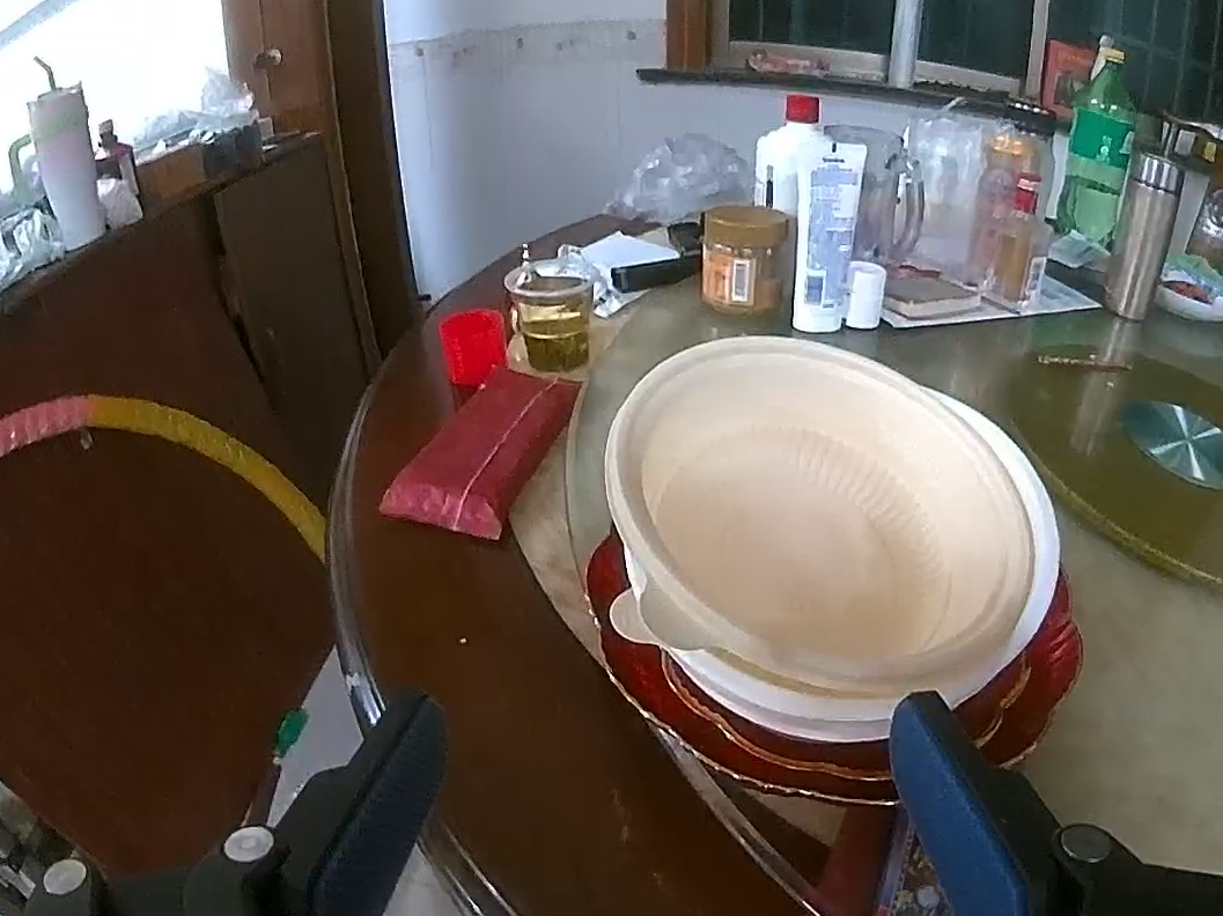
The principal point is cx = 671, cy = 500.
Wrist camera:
Operator: Please state where the jar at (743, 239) is relative to the camera as three numbers (x, y, z) in cm, using axes x right, y down, z forward.
Robot: 5.9, -20.9, 52.9
Operator: Can you work out the 3D position of the red cup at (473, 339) relative to the camera? Please use x right, y down, z forward and give the numbers in cm.
Robot: -15.0, -12.9, 52.6
